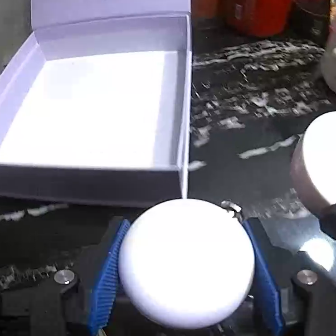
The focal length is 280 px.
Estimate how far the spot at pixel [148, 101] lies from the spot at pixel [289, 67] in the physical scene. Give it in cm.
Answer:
roughly 19.5 centimetres
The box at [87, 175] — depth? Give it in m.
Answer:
Estimated at 0.207 metres.
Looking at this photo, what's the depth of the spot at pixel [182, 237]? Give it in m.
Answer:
The spot at pixel [182, 237] sits about 0.094 metres away.
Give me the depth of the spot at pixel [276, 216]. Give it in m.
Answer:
About 0.224 metres from the camera.
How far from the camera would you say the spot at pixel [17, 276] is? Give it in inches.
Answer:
Roughly 8.4 inches.
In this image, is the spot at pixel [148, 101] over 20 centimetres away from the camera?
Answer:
yes
